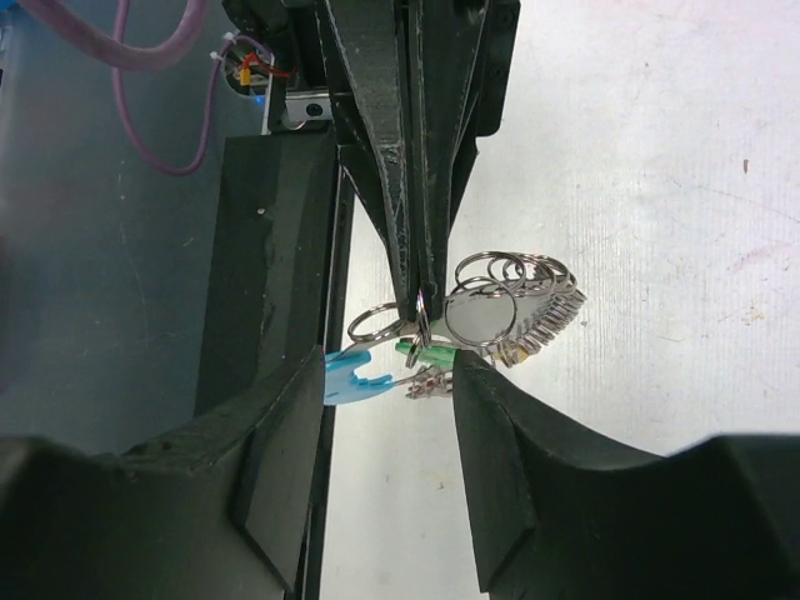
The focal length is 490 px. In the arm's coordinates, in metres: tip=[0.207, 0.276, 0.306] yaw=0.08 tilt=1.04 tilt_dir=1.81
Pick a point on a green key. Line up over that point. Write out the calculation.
Green key: pixel (435, 358)
Where the gripper would land: (480, 367)
Error right in the picture ~ 0.011 m (measured parallel to the ground, though from here the point appears left of the landing spot)
Error up in the picture ~ 0.001 m
Picture right, in the arm's axes = (cos(yaw), sin(yaw)) = (cos(0.08), sin(0.08)) = (0.997, 0.080)
Picture up, in the arm's axes = (-sin(yaw), cos(yaw)) = (-0.080, 0.997)
Move = error right * picture right + error up * picture up = 0.011 * (0.997, 0.080) + 0.001 * (-0.080, 0.997) = (0.011, 0.002) m
Goal = tip + move = (0.207, 0.276) + (0.011, 0.002) = (0.218, 0.278) m
Distance to move = sqrt(0.011**2 + 0.002**2) = 0.011 m
Lined up before moving (within 0.02 m)? 0.011 < 0.02, so yes
